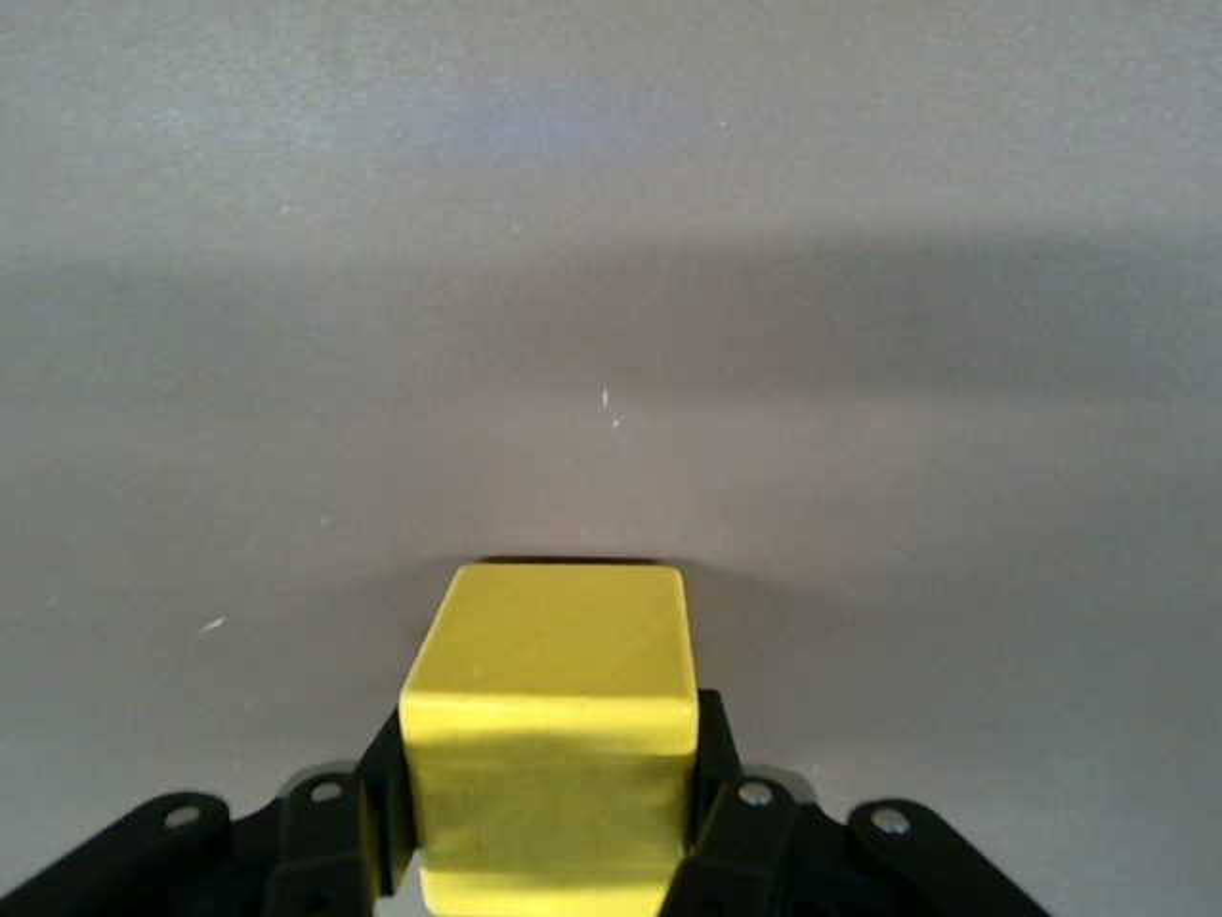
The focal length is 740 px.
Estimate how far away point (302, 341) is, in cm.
15.5
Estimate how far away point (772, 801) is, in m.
0.112
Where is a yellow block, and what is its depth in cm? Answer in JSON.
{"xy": [548, 696], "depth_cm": 12.1}
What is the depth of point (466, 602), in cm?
15.0
